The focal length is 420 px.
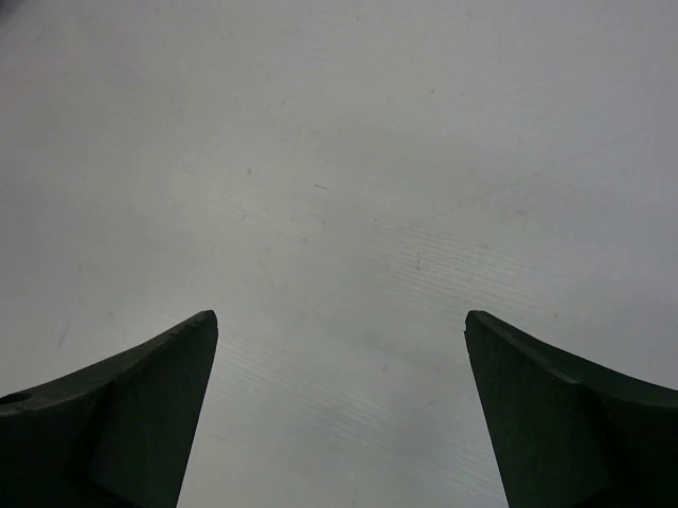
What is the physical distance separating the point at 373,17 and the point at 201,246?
0.768ft

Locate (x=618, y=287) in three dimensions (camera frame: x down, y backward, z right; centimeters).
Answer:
(2.0, -27.6, 18.3)

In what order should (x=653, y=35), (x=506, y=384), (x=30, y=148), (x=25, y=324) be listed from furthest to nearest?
(x=30, y=148), (x=25, y=324), (x=653, y=35), (x=506, y=384)

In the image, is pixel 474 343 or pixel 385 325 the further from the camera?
pixel 385 325

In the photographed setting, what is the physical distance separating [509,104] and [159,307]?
1.034 feet

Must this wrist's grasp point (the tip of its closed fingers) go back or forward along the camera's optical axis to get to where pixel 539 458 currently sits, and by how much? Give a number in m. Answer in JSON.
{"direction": "back", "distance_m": 0.055}

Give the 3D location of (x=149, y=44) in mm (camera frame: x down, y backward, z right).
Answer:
(-195, -379, -179)

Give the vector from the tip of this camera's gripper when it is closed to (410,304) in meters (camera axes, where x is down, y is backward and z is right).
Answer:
(0.011, -0.151, 0.050)

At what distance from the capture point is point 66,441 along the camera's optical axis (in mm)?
69

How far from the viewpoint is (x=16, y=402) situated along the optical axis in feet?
0.241

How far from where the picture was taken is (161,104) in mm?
367

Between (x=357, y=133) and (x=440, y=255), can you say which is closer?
(x=440, y=255)

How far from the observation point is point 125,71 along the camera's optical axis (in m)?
0.380

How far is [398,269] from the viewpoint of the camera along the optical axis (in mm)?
305

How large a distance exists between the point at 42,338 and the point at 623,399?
0.421 meters

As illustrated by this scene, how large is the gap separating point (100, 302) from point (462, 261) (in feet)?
0.975

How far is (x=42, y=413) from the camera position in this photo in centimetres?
6.4

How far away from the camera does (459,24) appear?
32.4 cm

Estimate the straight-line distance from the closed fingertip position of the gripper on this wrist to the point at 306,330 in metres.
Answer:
0.168

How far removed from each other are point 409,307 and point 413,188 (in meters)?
0.088

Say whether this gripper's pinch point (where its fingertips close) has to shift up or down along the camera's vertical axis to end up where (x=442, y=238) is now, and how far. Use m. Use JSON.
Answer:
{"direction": "up", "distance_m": 0.036}

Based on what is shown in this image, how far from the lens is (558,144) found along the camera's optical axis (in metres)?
0.297

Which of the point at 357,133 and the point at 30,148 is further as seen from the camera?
the point at 30,148

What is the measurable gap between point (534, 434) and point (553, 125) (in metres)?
0.267

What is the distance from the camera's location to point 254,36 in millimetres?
358

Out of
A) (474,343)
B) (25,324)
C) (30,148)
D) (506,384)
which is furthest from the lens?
(30,148)

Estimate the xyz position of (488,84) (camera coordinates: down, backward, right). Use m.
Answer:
(-0.131, -0.313, 0.109)
